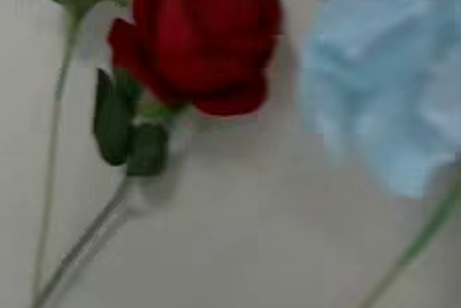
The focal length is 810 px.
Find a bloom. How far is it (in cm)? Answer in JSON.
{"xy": [195, 33], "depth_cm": 38.5}
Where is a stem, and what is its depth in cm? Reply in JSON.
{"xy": [117, 198], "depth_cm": 49.1}
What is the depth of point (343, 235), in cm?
37.4
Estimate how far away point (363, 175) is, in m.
0.371
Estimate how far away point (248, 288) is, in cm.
40.9
